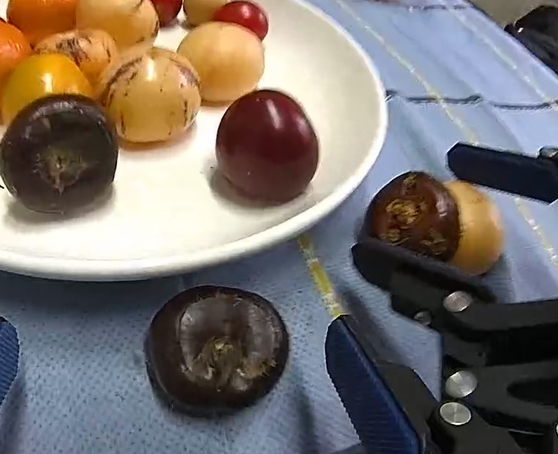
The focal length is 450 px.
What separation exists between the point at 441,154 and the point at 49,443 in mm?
237

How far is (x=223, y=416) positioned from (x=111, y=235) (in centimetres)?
7.4

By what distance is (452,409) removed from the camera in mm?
81

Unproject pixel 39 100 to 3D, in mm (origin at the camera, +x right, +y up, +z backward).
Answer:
(-77, 42, -128)

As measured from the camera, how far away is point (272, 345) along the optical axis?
0.127 m

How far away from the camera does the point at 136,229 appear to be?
0.156 m

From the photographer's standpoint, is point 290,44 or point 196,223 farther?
point 290,44

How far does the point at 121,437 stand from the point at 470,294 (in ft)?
0.358

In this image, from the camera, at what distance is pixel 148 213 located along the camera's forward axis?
0.162 meters

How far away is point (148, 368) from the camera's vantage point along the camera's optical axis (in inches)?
5.26

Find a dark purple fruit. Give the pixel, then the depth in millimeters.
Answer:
(216, 349), 123 millimeters

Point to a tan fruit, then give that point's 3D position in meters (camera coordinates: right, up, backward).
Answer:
(478,227), at (0.085, -0.001, -0.177)

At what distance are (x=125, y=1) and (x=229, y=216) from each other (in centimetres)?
12.3

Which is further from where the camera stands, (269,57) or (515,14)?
(515,14)

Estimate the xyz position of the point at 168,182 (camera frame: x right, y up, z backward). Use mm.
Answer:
(-44, 18, -174)

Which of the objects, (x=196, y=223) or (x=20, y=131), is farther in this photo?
(x=196, y=223)

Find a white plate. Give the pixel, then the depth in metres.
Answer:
[345,141], 0.191 metres

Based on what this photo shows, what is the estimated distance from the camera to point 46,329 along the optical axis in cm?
13.1

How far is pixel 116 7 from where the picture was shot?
0.191 m

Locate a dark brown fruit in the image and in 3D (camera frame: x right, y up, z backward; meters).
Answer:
(412,213), at (0.052, 0.005, -0.169)

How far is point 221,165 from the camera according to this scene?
0.540 ft
